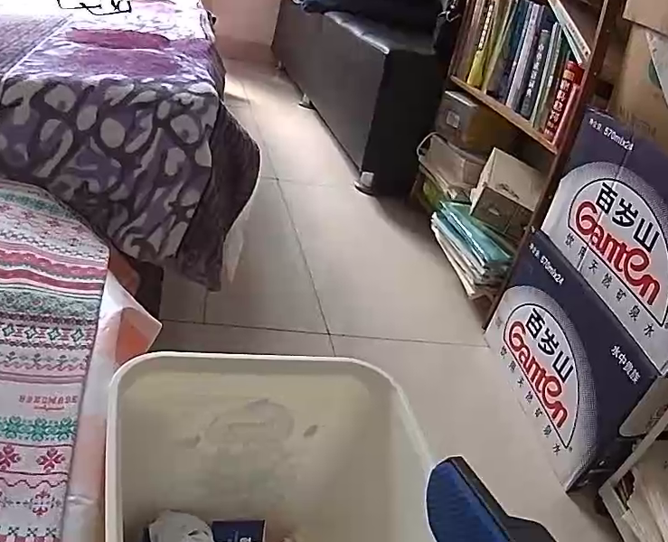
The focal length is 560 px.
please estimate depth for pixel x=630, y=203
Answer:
Roughly 724 millimeters.
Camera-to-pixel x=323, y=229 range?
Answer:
Around 1224 millimeters.
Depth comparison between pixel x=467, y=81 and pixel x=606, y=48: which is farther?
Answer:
Pixel x=467, y=81 lies farther out.
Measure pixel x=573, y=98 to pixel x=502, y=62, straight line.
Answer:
It's about 335 millimeters.
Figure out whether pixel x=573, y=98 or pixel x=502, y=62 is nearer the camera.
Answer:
Pixel x=573, y=98 is closer.
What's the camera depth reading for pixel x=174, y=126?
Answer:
It's about 644 millimeters away.
